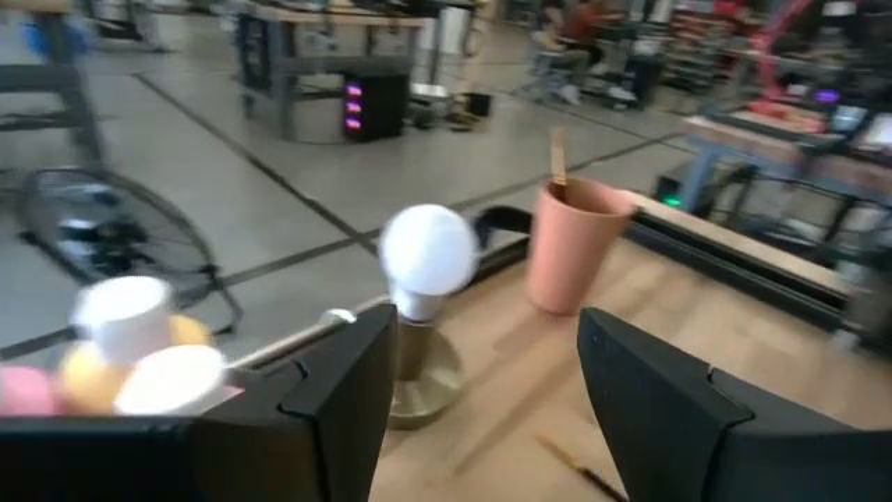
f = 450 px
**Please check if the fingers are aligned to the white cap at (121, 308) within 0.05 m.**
no

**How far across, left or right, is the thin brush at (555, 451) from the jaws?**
right: 6.6 cm

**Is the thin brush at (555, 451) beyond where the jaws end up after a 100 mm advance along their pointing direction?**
yes

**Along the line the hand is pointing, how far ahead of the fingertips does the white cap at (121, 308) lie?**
~4.2 cm

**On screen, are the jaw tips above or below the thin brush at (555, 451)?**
above

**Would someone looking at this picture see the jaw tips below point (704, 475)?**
no

